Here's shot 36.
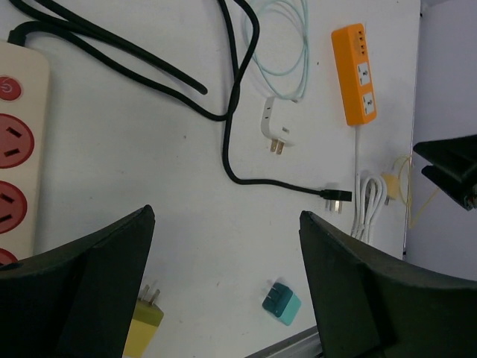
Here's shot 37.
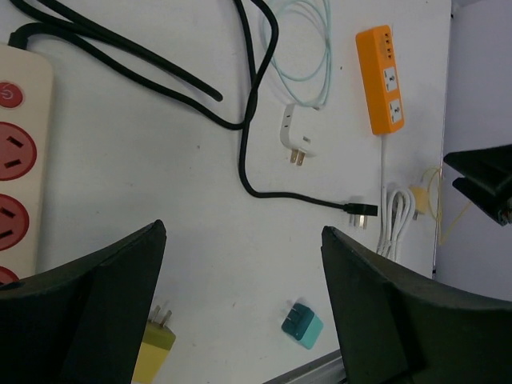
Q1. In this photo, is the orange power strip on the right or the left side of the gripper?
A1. Right.

